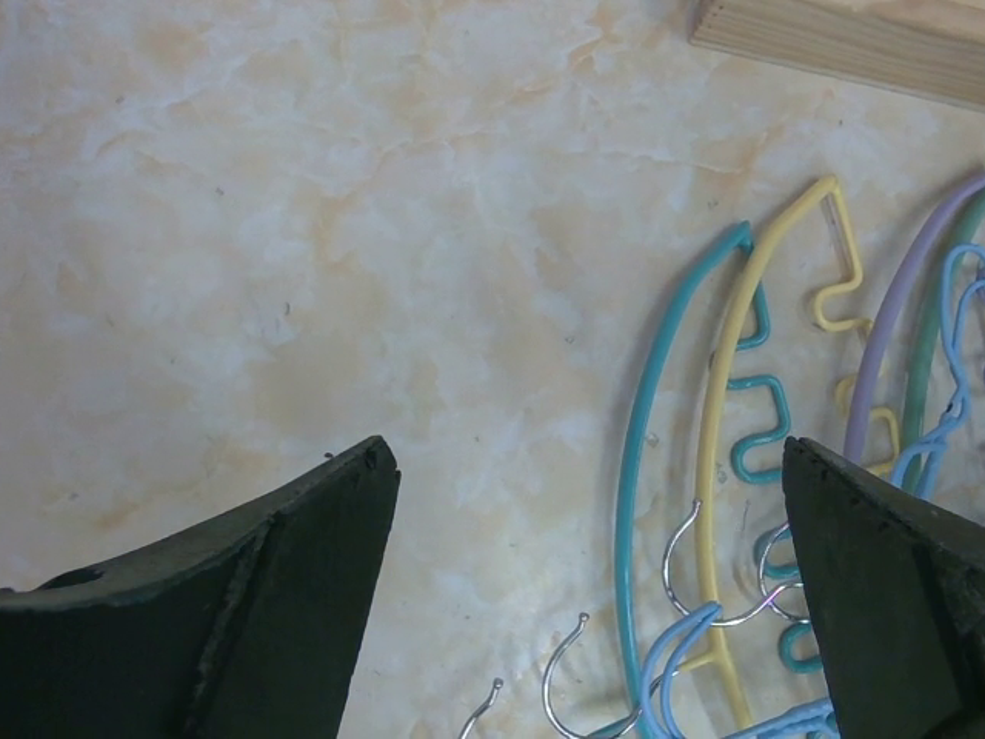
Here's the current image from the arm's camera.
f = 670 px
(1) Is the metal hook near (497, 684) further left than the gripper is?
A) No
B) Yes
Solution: B) Yes
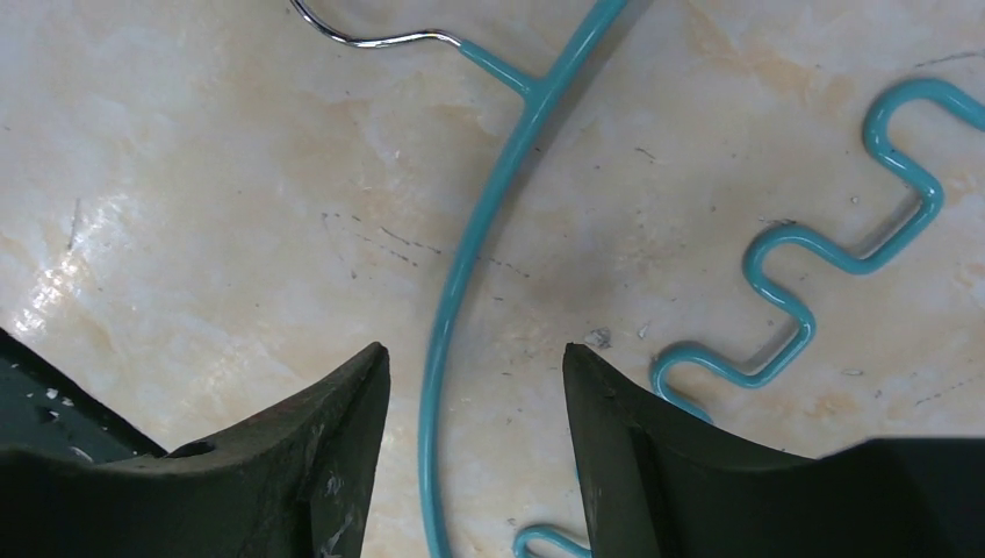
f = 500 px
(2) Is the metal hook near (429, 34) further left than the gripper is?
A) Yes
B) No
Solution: A) Yes
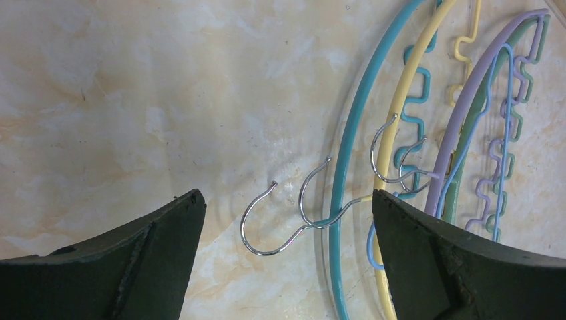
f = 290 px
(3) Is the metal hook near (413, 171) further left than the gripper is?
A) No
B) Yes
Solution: A) No
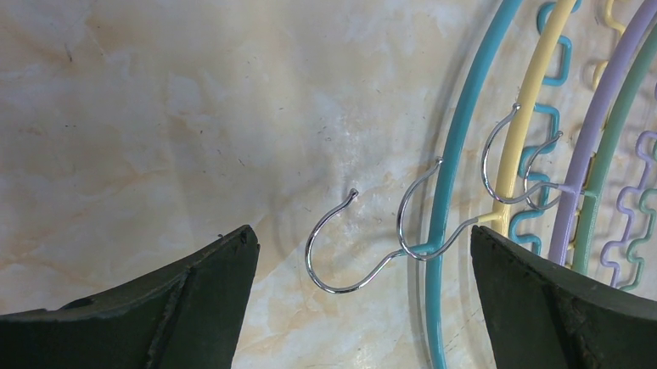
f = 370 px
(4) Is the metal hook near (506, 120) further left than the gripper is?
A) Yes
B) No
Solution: B) No
